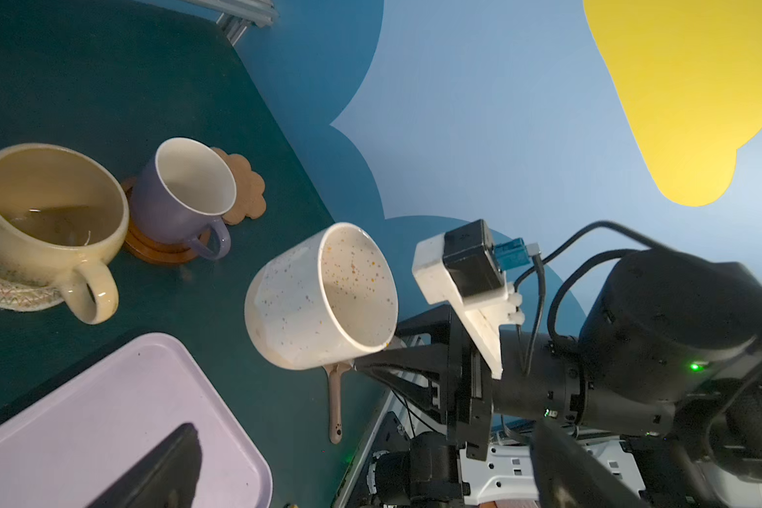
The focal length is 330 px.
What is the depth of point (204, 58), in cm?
56.1
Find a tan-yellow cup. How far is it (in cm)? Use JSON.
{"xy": [36, 212], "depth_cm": 29.7}
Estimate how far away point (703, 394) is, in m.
0.202
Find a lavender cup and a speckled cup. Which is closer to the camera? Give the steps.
Lavender cup: pixel (167, 200), depth ≈ 32.7 cm
Speckled cup: pixel (321, 304), depth ≈ 21.1 cm
Comparison: 21.1 < 32.7
Answer: speckled cup
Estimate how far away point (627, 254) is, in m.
0.196
